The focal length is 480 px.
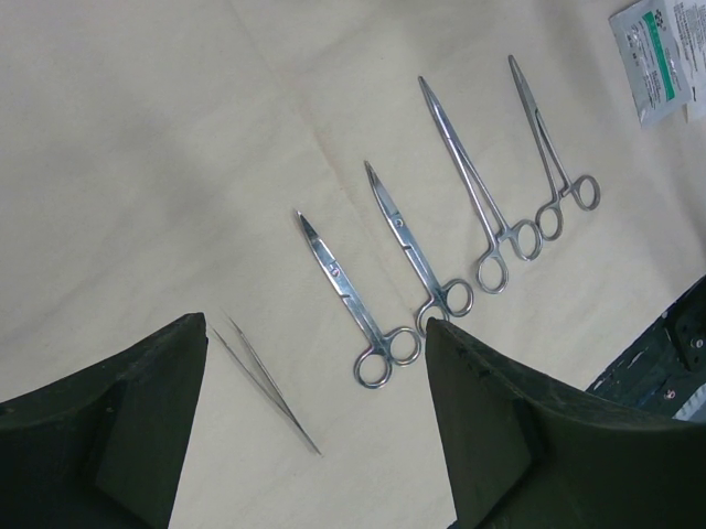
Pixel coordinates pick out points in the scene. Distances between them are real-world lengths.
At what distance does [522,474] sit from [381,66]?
0.27 m

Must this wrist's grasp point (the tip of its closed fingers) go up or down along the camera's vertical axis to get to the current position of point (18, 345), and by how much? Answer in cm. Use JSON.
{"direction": "down", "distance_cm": 2.4}

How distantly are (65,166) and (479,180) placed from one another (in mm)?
260

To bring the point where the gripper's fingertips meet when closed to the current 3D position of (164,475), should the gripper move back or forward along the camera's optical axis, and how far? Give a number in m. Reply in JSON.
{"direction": "back", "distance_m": 0.041}

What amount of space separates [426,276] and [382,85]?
130 mm

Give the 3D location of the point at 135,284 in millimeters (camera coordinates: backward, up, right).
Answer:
(-257, -11, -121)

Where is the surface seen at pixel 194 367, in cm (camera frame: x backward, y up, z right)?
(-13.3, -3.0, -4.5)

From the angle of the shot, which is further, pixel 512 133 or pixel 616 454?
pixel 512 133

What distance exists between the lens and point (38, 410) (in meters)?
0.07

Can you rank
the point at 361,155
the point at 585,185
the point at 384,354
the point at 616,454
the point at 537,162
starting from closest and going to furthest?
the point at 616,454
the point at 361,155
the point at 384,354
the point at 537,162
the point at 585,185

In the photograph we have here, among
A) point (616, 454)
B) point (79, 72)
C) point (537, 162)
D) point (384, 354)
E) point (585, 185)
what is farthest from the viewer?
point (585, 185)

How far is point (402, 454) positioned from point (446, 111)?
0.805 feet

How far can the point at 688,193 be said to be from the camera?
0.44m

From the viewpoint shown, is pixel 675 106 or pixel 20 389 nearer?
pixel 20 389

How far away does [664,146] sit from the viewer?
42.0cm

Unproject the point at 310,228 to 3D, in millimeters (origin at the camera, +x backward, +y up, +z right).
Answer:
(-295, 22, -27)

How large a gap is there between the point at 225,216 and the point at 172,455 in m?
0.18

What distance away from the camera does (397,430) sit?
1.137ft

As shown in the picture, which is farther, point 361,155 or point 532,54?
point 532,54

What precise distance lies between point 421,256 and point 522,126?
123mm

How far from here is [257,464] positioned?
30.4 cm

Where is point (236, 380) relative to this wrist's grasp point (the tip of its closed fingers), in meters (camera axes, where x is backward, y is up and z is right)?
(-0.141, -0.053, -0.060)

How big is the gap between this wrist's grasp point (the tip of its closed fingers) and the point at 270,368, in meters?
0.16

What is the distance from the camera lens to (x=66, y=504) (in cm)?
6.6

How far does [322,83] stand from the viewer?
0.29 metres

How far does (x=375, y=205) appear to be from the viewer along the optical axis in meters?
0.31

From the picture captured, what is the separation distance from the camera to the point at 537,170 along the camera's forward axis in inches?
14.39
